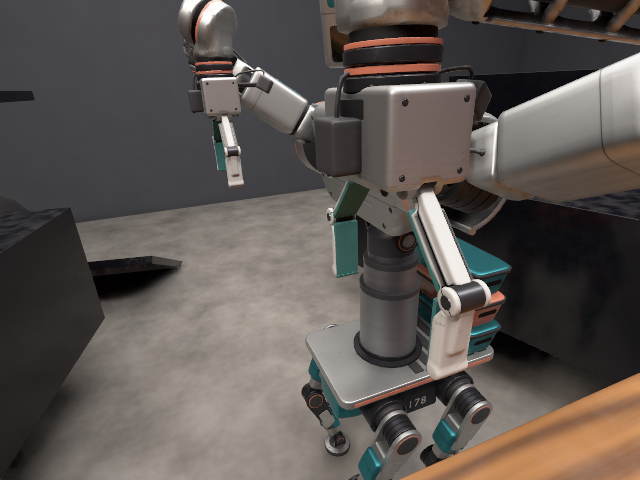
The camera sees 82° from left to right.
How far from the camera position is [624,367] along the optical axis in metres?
1.226

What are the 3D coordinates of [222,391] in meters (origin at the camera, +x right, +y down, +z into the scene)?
(-0.443, 0.689, 1.684)

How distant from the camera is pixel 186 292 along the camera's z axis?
2.522m

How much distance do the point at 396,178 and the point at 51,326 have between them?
5.076 ft

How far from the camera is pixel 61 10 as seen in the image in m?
3.345

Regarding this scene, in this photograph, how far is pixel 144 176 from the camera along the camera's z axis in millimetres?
4068

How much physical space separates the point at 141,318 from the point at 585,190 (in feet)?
7.697

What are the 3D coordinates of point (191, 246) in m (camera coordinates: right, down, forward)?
(-1.132, 0.057, 3.261)

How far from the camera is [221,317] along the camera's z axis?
222.9 cm

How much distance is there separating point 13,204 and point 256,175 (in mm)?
3045

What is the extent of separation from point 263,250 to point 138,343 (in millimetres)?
1299

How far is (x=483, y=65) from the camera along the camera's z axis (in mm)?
5144

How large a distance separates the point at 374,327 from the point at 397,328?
2.37 inches

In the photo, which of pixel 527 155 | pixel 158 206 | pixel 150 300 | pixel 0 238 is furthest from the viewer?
pixel 158 206

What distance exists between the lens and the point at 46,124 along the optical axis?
3.593 m

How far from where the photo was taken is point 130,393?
169.4 cm

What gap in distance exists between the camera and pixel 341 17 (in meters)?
0.224

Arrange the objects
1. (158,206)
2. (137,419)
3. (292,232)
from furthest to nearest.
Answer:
(158,206)
(292,232)
(137,419)

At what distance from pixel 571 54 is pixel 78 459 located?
20.053 ft

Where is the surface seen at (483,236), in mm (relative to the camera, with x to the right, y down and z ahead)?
(658, -14, 1490)

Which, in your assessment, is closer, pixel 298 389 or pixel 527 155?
pixel 527 155

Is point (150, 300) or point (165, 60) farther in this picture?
point (165, 60)

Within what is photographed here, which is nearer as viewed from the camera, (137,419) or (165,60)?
(137,419)
